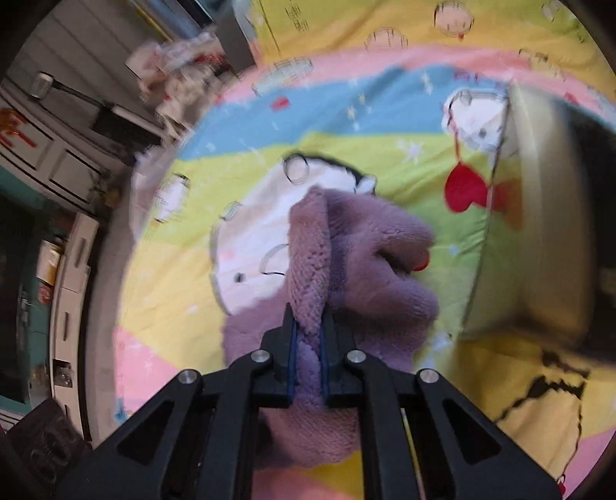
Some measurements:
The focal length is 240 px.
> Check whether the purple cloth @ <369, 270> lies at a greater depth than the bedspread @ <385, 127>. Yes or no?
no
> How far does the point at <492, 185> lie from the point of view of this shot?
5.1 inches
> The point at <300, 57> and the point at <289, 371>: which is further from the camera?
the point at <300, 57>
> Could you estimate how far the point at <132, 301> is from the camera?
9.2 inches
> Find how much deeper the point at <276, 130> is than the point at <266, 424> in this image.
5.8 inches
